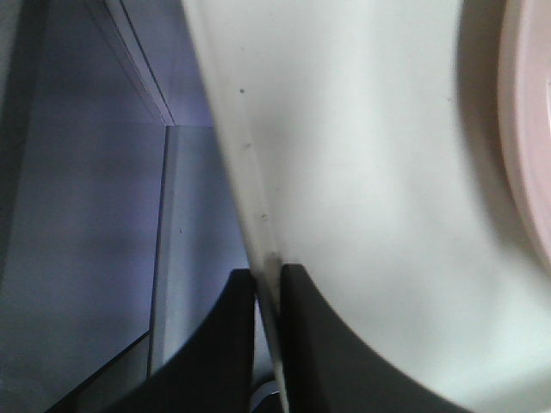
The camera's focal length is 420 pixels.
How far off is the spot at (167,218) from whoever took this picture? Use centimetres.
roughly 108.8 cm
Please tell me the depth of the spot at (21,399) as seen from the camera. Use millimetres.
roughly 349 mm
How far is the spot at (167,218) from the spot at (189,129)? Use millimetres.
roughly 240 mm
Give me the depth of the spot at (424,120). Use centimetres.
roughly 14.5 cm
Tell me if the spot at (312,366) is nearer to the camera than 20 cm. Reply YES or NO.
YES
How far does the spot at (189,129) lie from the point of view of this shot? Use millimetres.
roughly 1118 mm
